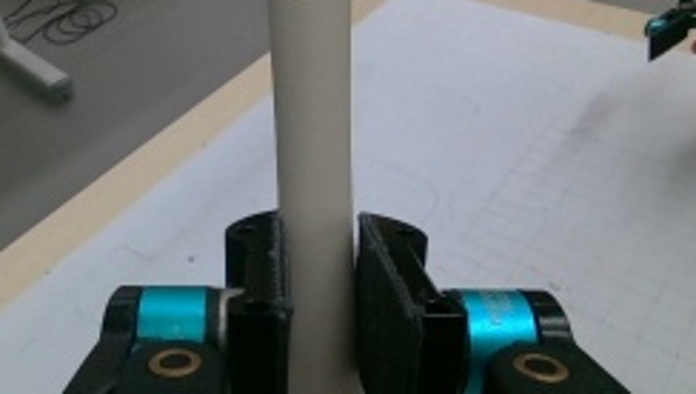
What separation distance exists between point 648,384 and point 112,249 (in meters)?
0.412

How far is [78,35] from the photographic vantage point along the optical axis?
2055 mm

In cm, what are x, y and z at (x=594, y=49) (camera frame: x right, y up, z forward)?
(26.4, 15.8, 72.9)

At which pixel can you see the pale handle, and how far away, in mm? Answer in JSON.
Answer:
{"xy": [309, 67], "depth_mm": 96}

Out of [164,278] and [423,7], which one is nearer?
[164,278]

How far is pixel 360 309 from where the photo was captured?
0.102 metres

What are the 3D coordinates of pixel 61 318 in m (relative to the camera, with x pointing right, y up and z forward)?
(-0.224, -0.095, 0.454)

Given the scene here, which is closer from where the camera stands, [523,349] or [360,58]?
[523,349]

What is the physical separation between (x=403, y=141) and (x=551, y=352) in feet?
1.779

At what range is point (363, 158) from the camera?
596 millimetres

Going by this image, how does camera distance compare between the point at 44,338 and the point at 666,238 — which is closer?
the point at 44,338

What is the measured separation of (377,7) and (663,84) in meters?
0.333

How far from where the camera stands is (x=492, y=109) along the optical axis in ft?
2.130

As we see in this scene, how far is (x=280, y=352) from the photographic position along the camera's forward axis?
0.076m

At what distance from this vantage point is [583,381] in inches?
2.78

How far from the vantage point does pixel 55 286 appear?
476 mm

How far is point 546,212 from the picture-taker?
54.5cm

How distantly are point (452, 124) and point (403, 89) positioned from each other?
2.92 inches
